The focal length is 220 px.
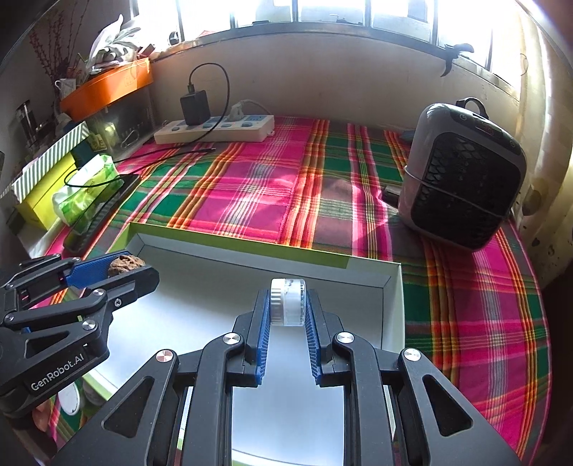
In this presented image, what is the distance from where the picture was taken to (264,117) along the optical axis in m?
0.360

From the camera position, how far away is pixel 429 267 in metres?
0.174

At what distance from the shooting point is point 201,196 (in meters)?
0.250

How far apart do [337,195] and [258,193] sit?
91mm

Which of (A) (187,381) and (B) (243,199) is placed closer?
(A) (187,381)

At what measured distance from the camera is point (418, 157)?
0.504 ft

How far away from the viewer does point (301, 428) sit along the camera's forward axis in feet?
0.334

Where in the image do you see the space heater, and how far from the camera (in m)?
(462,175), 0.132 m

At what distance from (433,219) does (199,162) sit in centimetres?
31.9

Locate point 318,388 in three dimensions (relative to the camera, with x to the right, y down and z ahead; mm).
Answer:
(22, 97, 120)

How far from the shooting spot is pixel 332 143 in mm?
334

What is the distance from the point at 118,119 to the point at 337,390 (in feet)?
2.043

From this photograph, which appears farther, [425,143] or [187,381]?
[425,143]

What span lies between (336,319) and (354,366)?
0.030 meters

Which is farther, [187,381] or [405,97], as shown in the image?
[405,97]

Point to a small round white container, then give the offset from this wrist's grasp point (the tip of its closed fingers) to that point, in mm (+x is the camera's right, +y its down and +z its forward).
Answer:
(288, 302), offset (1, -6, -25)

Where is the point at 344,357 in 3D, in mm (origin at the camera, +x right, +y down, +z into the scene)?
(22, 43, 70)

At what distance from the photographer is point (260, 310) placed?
9.6cm

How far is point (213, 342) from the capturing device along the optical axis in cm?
7.4
